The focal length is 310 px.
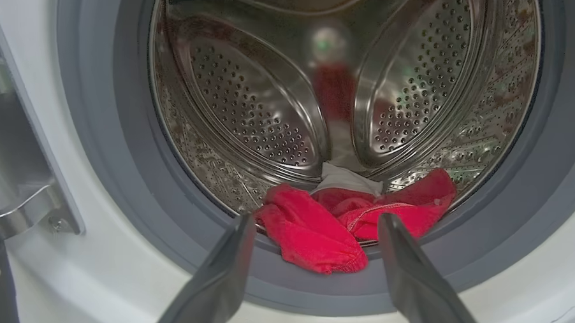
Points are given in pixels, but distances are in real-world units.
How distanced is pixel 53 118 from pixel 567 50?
313 mm

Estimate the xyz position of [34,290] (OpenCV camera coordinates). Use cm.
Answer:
(-19.3, 9.8, 23.8)

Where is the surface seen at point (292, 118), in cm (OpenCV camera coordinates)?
(1.2, -7.5, 57.2)

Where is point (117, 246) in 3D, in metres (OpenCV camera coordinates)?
(-0.127, 0.065, 0.237)

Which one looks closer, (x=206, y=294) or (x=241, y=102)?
(x=206, y=294)

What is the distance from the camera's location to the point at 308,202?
0.33 meters

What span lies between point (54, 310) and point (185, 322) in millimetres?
259

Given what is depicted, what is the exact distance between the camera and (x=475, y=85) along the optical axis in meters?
0.50

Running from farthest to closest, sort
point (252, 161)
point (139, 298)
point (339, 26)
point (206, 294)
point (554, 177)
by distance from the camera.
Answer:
point (252, 161) > point (339, 26) > point (139, 298) > point (554, 177) > point (206, 294)

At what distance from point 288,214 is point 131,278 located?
14.9cm

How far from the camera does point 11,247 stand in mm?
220

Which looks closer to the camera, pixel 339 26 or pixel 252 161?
pixel 339 26

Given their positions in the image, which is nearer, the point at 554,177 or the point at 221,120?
the point at 554,177

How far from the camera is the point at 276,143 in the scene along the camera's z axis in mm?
595

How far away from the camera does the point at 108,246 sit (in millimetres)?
238

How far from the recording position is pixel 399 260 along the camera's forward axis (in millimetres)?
77

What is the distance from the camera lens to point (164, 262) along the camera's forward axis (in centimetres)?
24.4

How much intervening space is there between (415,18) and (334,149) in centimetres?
25.1

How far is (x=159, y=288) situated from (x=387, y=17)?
46.0 centimetres

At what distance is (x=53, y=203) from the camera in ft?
0.70

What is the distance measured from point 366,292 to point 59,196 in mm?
242

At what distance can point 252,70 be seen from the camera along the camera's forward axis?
54.6 cm

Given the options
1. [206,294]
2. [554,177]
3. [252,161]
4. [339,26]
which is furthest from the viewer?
[252,161]
